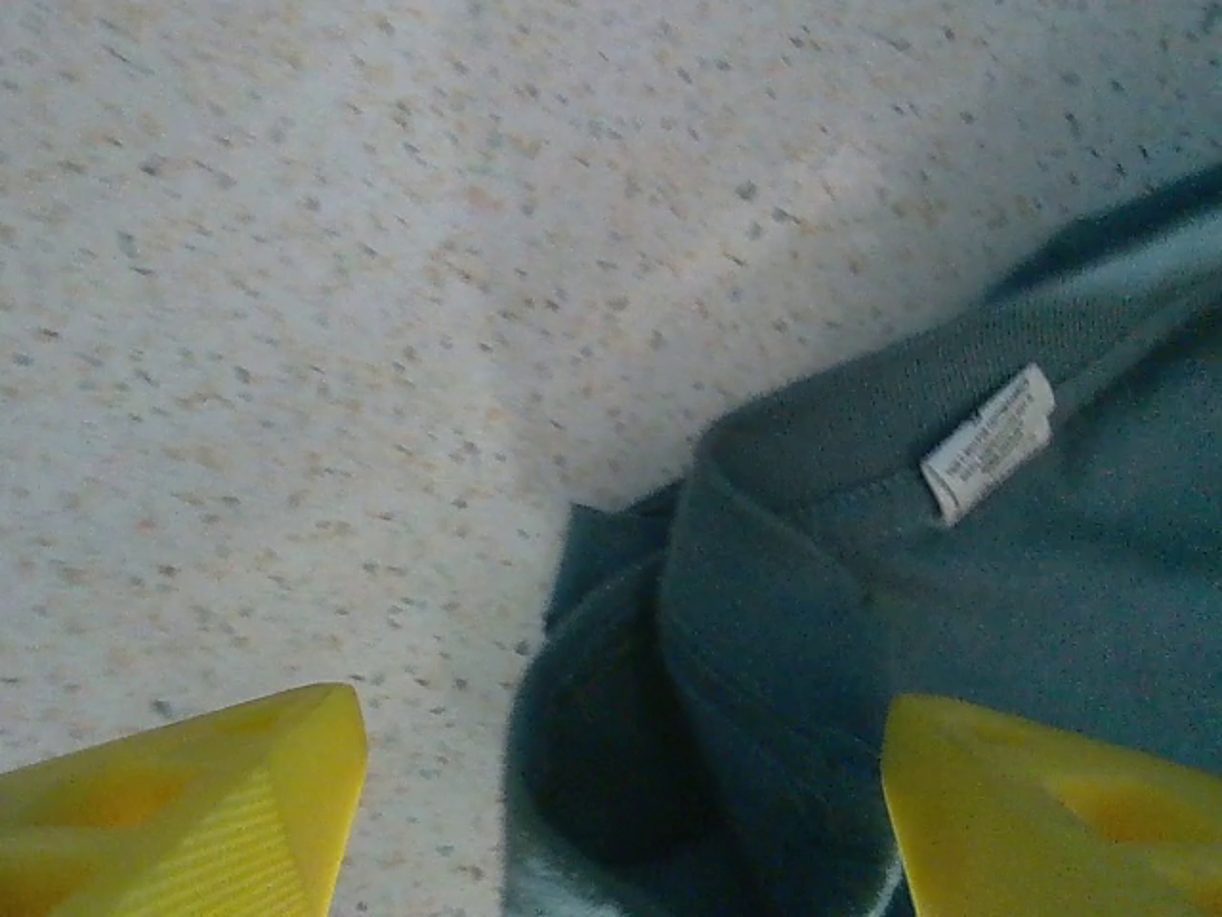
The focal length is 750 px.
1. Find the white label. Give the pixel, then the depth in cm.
(988, 442), 14.1 cm
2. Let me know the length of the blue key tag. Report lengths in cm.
no blue key tag in this image
